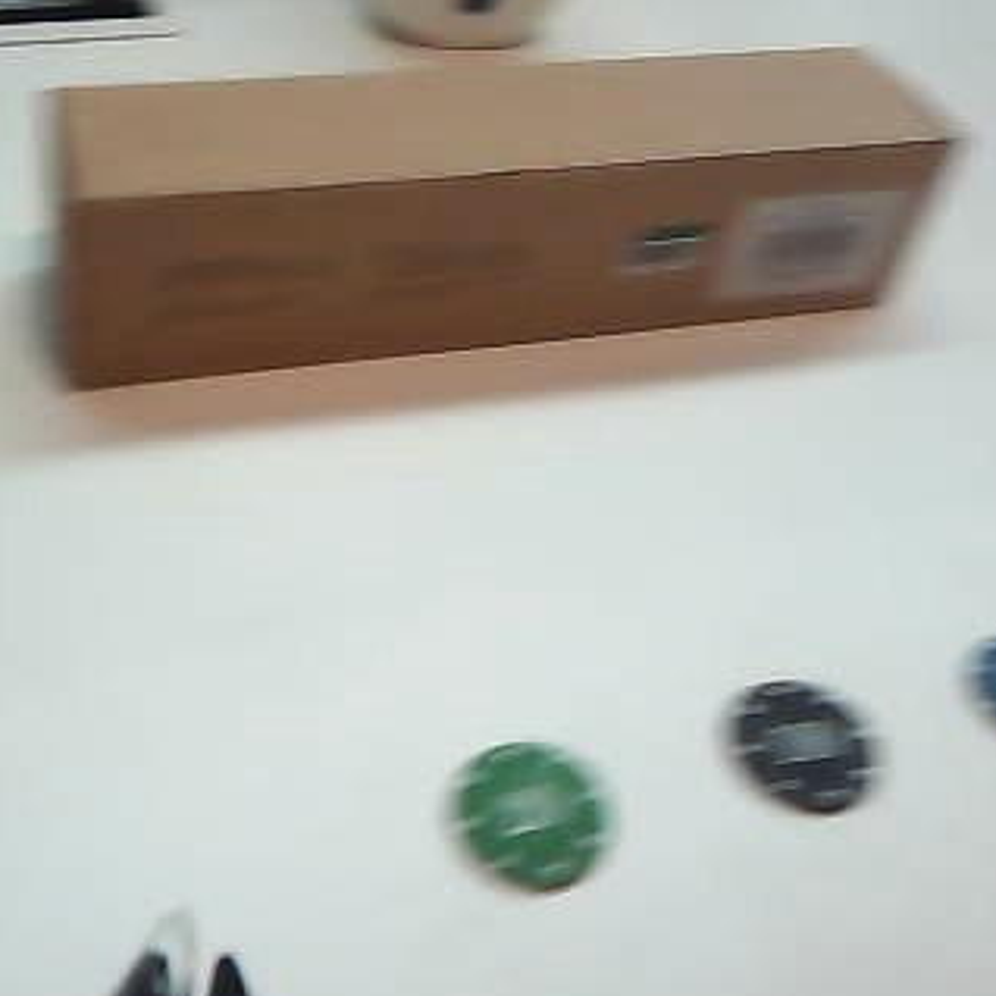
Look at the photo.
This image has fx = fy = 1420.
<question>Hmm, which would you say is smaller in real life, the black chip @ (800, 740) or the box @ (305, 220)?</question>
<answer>the black chip</answer>
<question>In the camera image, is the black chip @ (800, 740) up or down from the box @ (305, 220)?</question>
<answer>down</answer>
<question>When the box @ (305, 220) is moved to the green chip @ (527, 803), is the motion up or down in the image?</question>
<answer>down</answer>
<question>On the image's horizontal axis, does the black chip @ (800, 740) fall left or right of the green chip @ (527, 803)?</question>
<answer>right</answer>
